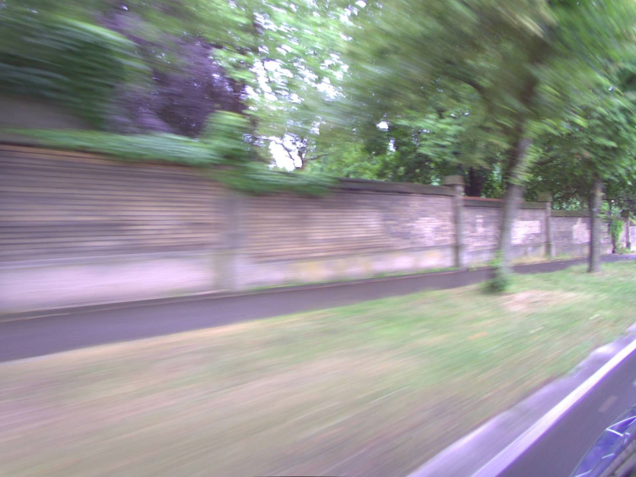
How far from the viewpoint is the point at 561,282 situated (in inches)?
400

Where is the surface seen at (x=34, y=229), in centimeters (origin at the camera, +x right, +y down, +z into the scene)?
(-409, -12, 553)

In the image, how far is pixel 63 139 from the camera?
5.66 meters

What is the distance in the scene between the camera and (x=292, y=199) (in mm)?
8835

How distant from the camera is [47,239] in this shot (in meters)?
5.69

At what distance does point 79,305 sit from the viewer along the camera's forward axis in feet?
19.6

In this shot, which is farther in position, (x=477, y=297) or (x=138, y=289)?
(x=477, y=297)

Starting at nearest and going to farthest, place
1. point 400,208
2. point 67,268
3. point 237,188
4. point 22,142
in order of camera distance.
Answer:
1. point 22,142
2. point 67,268
3. point 237,188
4. point 400,208

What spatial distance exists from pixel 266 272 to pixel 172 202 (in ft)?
7.90

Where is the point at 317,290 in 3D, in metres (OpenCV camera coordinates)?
(-0.02, 1.05, 8.28)

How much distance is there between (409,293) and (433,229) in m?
5.40

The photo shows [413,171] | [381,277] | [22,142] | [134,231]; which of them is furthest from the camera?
[413,171]

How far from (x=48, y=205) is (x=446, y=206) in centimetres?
1116

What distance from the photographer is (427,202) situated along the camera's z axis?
12.5m

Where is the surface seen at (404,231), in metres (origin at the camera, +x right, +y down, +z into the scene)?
(2.53, -0.20, 11.67)

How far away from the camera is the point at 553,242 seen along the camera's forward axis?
19405 mm

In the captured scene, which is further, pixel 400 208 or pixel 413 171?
pixel 413 171

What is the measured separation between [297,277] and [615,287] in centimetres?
725

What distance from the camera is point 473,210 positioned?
14420mm

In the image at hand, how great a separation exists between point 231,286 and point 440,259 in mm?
7884

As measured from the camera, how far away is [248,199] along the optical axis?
8.00 metres

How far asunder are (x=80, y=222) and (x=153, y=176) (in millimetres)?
1355

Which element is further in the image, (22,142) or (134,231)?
(134,231)
